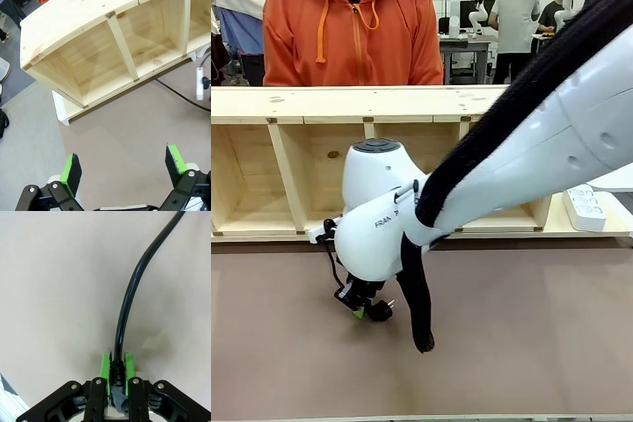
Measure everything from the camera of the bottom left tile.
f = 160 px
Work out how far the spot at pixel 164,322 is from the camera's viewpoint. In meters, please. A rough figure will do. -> approx. 0.16 meters
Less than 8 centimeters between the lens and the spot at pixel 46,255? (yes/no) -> no
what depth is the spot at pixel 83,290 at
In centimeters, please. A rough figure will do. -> approx. 16 centimeters
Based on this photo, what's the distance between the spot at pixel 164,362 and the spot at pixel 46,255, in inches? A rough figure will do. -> approx. 7 inches
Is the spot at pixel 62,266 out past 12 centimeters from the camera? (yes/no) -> yes
